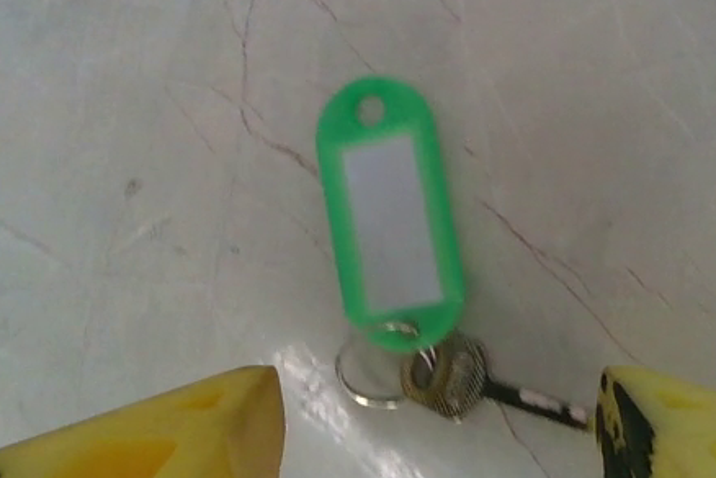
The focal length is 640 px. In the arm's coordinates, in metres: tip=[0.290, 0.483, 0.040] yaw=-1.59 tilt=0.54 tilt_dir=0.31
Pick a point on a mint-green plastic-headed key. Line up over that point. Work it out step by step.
Mint-green plastic-headed key: at (398, 261)
Spot straight below the gripper: (460, 364)
Offset right in the picture ≈ -0.009 m
Offset up in the picture ≈ 0.018 m
Picture right, in the arm's axes = (cos(yaw), sin(yaw)) = (cos(-1.59), sin(-1.59)) = (-0.019, -1.000)
Picture up, in the arm's axes = (-sin(yaw), cos(yaw)) = (1.000, -0.019)
Move = offset right × picture right + offset up × picture up = -0.009 × (-0.019, -1.000) + 0.018 × (1.000, -0.019) = (0.018, 0.009) m
New position = tip + move = (0.290, 0.483) + (0.018, 0.009) = (0.308, 0.492) m
Distance to move = √(0.018² + 0.009²) = 0.02012 m
Lined up already (within 0.02 m)? 0.02012 ≥ 0.02, so no
